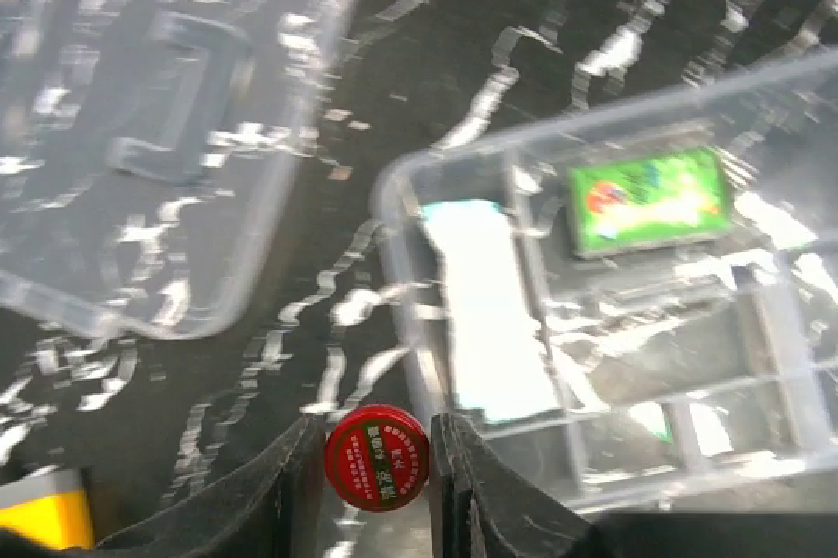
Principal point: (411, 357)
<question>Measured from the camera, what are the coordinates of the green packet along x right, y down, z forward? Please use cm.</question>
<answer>[10.0, -6.2, 24.1]</answer>
